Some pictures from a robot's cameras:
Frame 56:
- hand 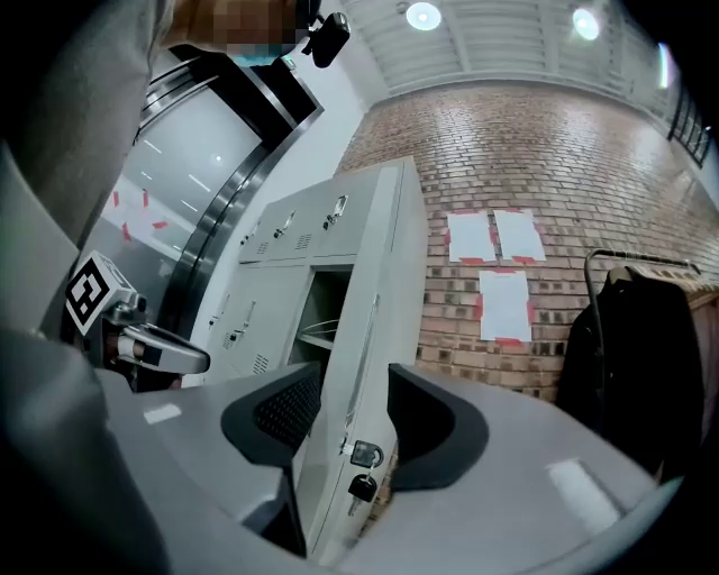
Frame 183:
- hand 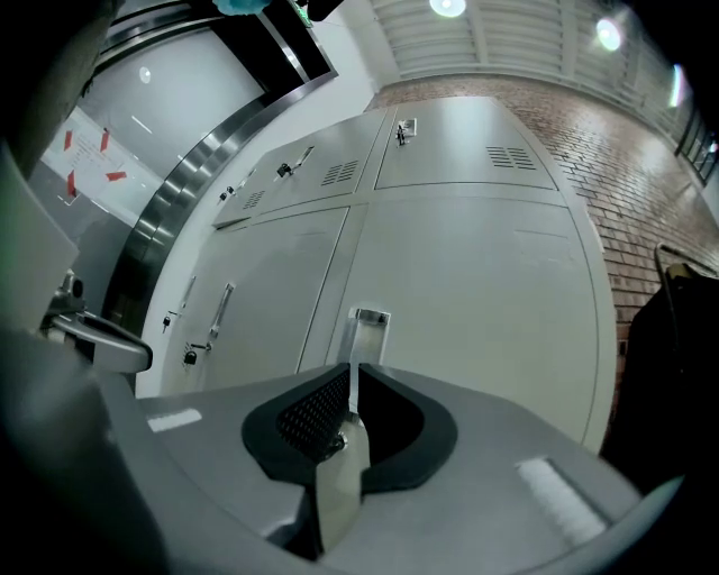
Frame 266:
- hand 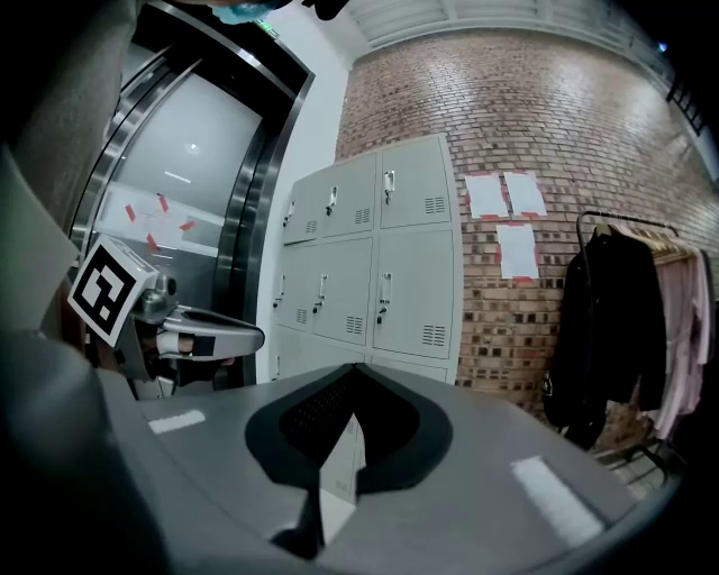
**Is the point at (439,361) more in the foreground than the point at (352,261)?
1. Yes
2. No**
1

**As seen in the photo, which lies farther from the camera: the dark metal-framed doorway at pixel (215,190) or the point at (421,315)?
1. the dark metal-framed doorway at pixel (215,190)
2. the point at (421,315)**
1

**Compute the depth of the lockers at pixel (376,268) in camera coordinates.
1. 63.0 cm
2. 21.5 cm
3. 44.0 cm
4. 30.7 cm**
1

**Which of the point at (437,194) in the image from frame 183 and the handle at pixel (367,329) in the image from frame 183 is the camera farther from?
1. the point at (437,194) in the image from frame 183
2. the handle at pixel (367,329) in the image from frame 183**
1

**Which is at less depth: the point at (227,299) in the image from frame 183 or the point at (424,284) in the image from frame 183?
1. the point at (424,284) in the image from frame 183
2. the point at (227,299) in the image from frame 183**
1

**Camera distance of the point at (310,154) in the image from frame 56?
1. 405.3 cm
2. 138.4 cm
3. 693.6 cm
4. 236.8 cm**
2

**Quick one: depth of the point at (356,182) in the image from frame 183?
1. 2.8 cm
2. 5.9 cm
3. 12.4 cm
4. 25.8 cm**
4

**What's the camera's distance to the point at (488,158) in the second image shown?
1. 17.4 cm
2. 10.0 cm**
1

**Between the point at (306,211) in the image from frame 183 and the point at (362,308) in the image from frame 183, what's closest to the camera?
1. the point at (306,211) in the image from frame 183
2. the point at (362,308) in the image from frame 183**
2

